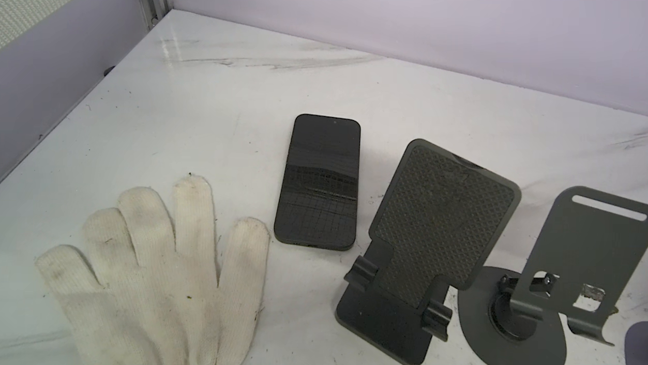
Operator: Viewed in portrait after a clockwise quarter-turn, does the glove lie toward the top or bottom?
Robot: Top
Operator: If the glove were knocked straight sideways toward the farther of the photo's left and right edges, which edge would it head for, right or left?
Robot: Right
